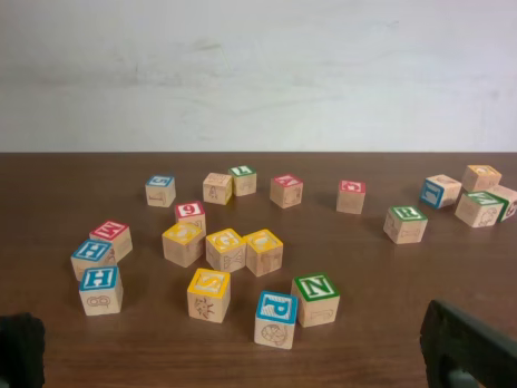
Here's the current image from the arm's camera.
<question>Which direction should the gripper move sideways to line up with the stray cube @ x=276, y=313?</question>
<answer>right</answer>
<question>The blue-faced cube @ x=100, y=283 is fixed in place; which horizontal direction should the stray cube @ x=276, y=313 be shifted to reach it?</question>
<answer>left</answer>
